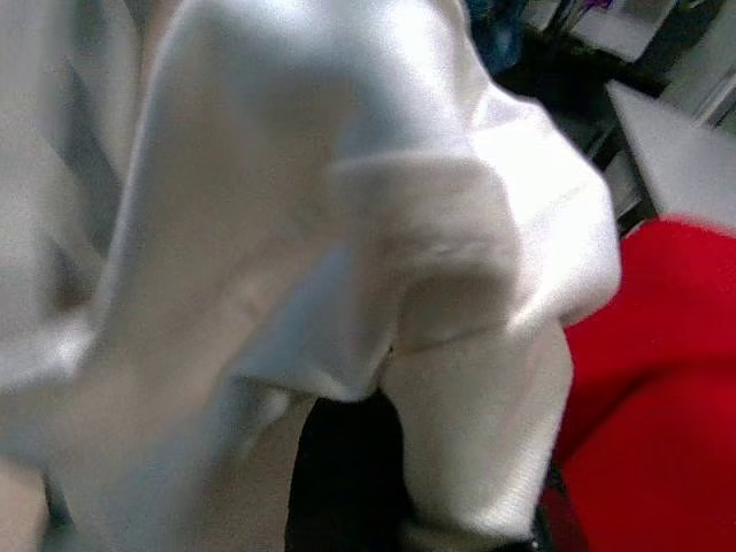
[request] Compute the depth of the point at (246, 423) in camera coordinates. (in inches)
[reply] Roughly 2.8 in from the viewpoint.
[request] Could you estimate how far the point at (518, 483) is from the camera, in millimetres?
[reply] About 53 mm from the camera.
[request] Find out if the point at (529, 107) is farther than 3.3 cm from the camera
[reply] yes
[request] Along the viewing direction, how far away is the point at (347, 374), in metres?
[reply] Approximately 0.057 m.
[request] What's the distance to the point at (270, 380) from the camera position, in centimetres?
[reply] Estimated at 6.4 cm.
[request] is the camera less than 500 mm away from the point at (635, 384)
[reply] yes
